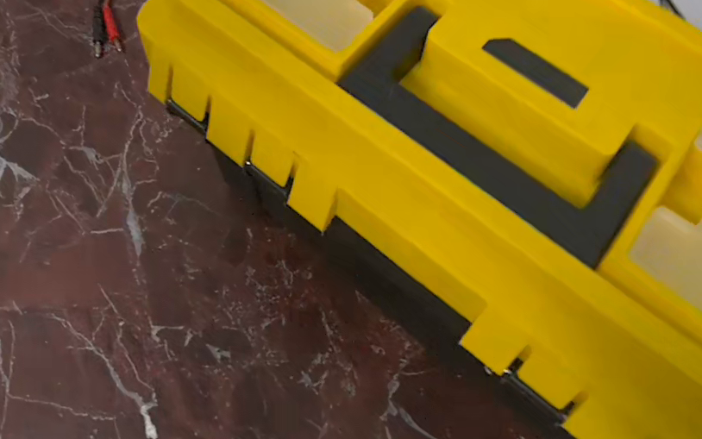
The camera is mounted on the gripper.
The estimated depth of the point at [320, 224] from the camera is 27 centimetres.
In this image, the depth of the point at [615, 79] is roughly 26 centimetres.
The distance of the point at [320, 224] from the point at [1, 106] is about 33 centimetres.
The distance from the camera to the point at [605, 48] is 26 centimetres.
